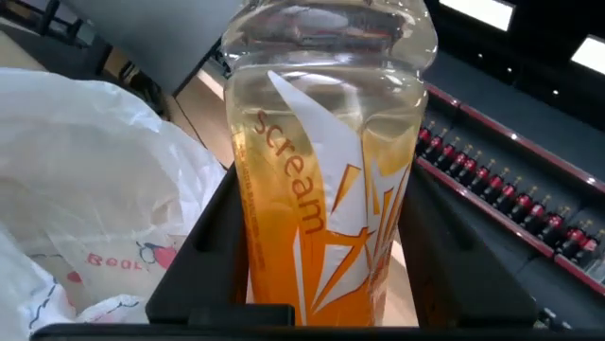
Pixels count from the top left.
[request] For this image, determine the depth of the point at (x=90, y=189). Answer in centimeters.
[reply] 37.7
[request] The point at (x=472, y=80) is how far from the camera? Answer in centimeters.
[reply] 185.7
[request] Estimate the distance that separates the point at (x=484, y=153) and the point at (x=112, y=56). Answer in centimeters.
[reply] 173.7
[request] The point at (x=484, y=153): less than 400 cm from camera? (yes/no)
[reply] Yes.
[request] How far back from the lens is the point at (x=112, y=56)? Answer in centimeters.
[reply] 73.3
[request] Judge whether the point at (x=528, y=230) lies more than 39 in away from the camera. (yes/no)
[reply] Yes.
